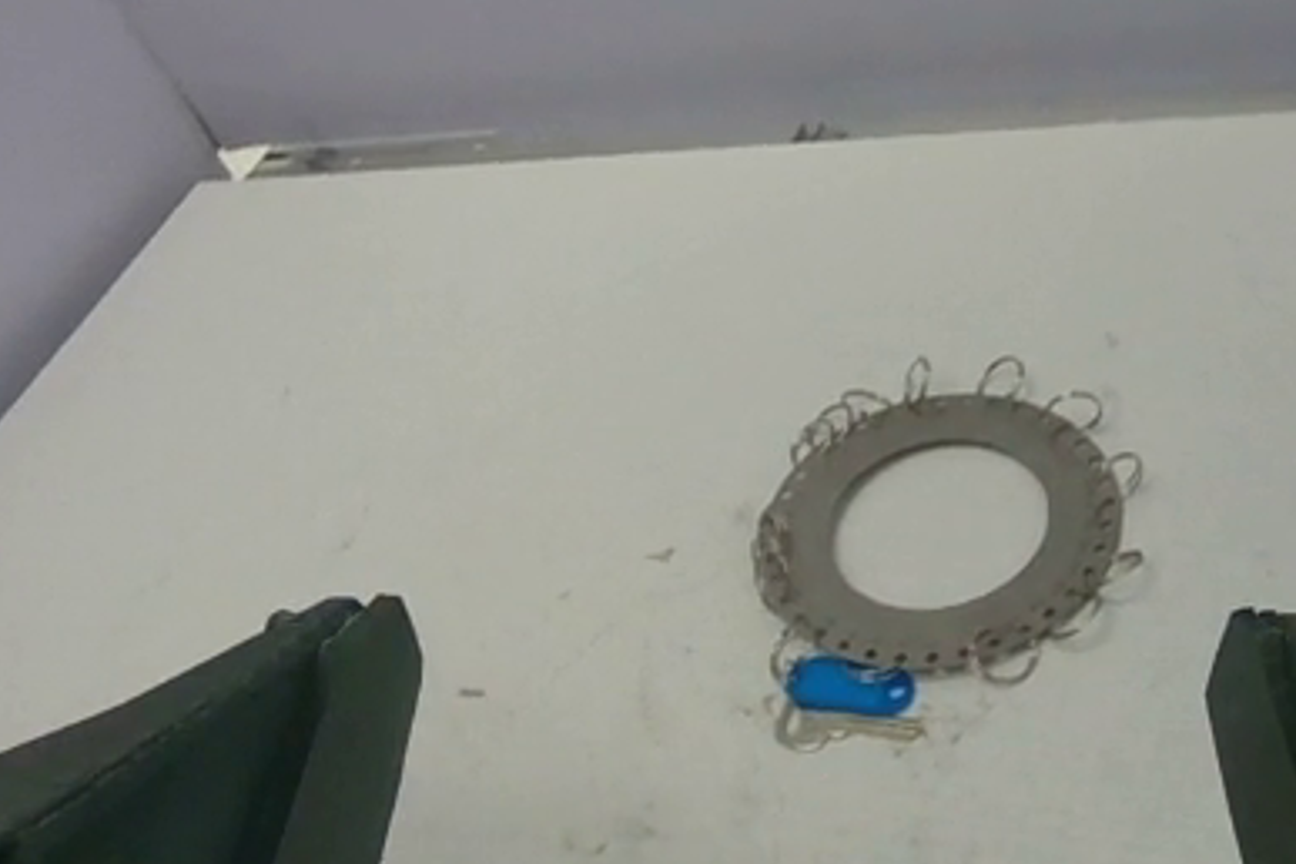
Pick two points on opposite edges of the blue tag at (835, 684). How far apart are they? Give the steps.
Actual span ≈ 4.6 cm
Edge pixels: (788, 679), (911, 694)
Span in pixels = √((911 − 788)² + (694 − 679)²) = 124 px
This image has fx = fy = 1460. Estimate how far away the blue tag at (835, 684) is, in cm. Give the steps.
Distance = focal length × actual span ÷ span in pixels = 1460 × 4.6 ÷ 124 = 54.2 cm
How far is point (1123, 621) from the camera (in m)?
0.512
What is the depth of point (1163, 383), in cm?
58.7
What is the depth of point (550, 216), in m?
0.806
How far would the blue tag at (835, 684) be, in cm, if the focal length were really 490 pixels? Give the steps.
Distance = focal length × actual span ÷ span in pixels = 490 × 4.6 ÷ 124 = 18.2 cm
